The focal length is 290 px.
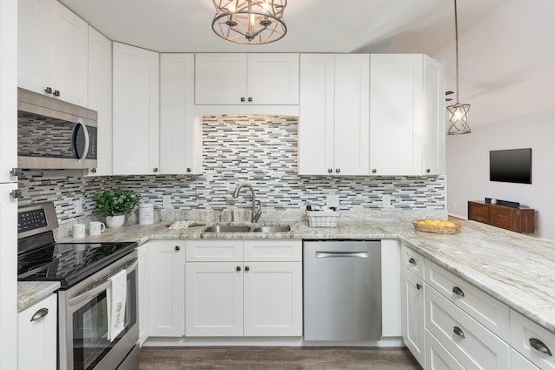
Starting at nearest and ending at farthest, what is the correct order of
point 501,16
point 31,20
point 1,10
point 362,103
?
point 1,10 → point 31,20 → point 362,103 → point 501,16

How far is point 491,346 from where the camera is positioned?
121 centimetres

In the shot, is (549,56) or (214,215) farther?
(549,56)

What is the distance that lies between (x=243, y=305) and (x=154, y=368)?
29.4 inches

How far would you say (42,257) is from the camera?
5.46ft

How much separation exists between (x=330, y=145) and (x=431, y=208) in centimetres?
123

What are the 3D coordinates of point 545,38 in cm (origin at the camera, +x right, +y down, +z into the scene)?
(300, -163, 320)

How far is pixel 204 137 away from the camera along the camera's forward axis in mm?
2821

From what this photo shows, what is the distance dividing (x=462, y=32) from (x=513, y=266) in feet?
9.95

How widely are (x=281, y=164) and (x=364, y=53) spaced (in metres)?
1.28

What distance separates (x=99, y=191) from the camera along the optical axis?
8.82 ft

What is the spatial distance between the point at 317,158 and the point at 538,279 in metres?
1.66

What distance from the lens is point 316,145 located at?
256 centimetres

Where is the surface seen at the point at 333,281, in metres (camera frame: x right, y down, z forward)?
(0.43, 0.74, 2.20)

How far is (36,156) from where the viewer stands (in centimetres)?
152

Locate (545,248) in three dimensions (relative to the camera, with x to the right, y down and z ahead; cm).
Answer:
(163, 39, 175)

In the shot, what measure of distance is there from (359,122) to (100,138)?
2.14 metres

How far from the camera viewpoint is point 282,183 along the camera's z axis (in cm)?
284

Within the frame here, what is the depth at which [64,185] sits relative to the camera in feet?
7.34

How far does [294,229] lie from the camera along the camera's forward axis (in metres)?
2.42

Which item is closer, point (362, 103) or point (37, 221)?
point (37, 221)

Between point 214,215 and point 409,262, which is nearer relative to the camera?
point 409,262

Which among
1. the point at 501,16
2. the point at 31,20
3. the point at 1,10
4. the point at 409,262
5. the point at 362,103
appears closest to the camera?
the point at 1,10
